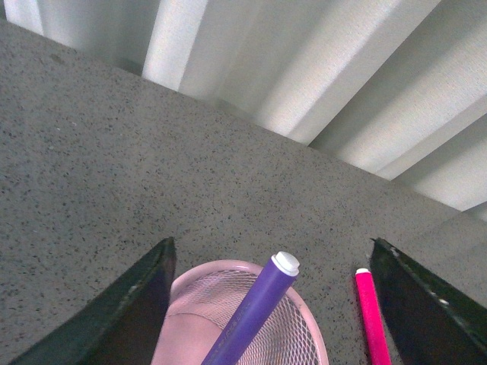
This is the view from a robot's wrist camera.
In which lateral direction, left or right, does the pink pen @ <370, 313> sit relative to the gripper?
right
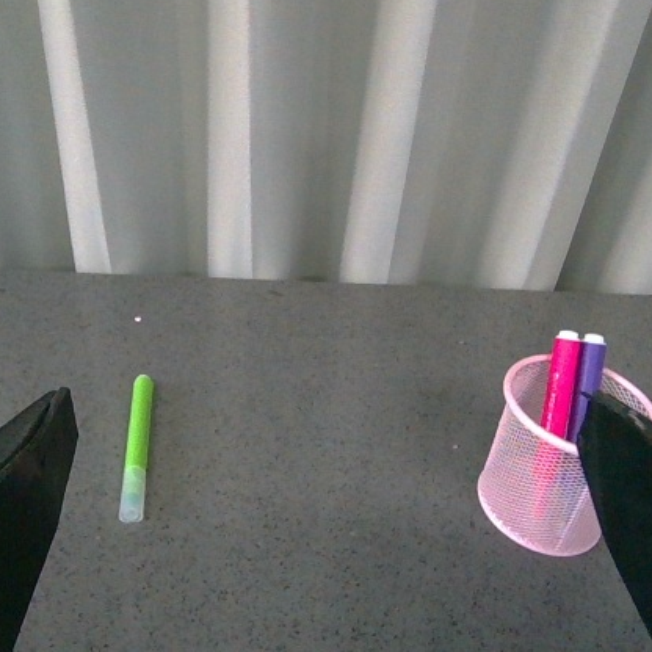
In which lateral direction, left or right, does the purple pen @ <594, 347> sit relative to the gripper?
right
